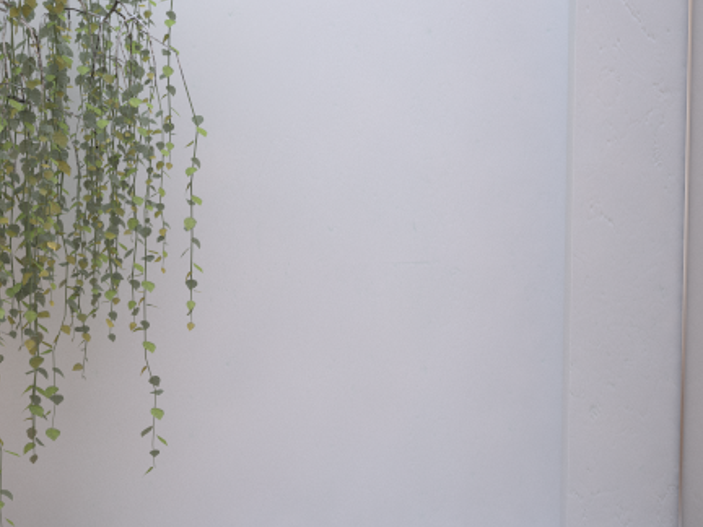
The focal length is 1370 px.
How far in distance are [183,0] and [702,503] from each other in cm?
181

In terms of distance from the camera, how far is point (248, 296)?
371 cm

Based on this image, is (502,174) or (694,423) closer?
(694,423)

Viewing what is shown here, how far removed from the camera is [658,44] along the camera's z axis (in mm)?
3482

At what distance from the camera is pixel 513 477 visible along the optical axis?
3.67 meters

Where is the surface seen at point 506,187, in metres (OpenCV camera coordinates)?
(0.39, -0.20, 3.68)

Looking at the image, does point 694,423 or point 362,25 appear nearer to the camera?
point 694,423

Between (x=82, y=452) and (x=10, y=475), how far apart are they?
0.17 meters

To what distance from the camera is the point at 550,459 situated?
144 inches

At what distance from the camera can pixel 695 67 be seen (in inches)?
133

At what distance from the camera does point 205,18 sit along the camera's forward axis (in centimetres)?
373

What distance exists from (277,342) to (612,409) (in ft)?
2.87

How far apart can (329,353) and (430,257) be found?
35 cm

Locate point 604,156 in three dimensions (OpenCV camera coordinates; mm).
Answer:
(617, -276, 3486)

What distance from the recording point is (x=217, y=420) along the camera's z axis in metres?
3.71

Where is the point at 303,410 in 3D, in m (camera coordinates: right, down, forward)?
(-0.11, 0.38, 3.70)

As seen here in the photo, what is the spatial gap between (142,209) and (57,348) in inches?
15.6

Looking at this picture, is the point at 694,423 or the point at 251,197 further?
the point at 251,197

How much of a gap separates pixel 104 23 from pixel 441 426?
1.26m

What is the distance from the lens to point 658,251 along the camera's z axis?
137 inches

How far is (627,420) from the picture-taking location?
347 centimetres
